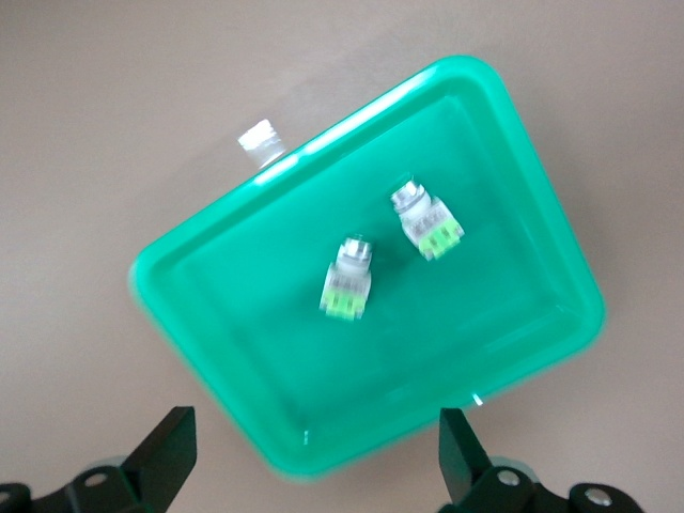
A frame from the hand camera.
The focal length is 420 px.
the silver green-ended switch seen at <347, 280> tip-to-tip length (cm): 7
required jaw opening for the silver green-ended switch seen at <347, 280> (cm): 4
